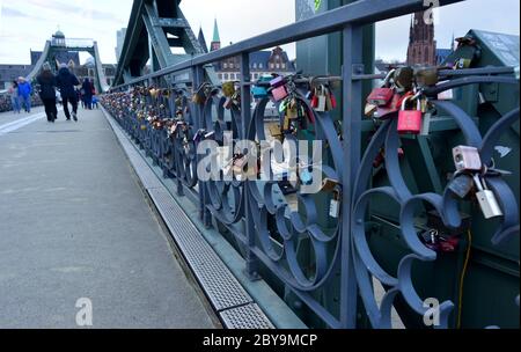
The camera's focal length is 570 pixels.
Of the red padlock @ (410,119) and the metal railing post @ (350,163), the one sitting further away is the metal railing post.
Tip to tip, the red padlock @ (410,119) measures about 0.1 m.
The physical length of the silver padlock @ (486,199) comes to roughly 0.1 m.
